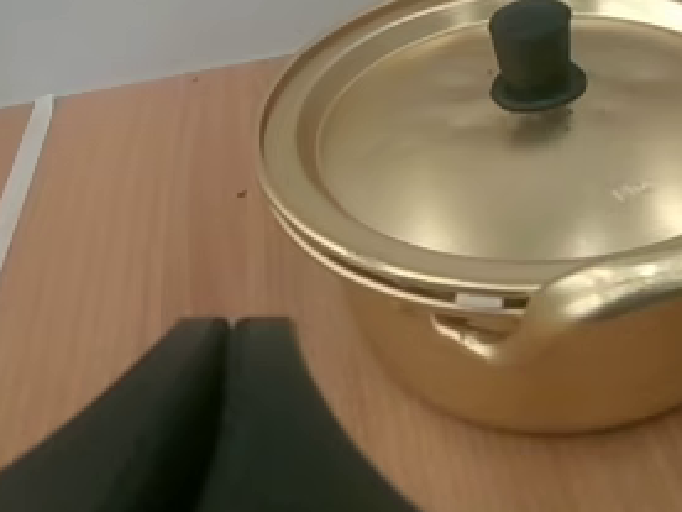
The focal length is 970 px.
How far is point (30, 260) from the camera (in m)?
0.389
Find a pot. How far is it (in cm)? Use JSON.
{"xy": [557, 174], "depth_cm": 25.3}
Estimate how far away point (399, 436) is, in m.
0.283
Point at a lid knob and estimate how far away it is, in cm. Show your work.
Pixel: (539, 77)
Edge pixels: (496, 55), (570, 52)
Size in the image = √((570 − 496)² + (55 − 52)²) = 74 px
True size ≈ 2.1 cm
Depth = focal length × true size ÷ size in the image = 970 × 2.1 ÷ 74 = 27.5 cm
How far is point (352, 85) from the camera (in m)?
0.321
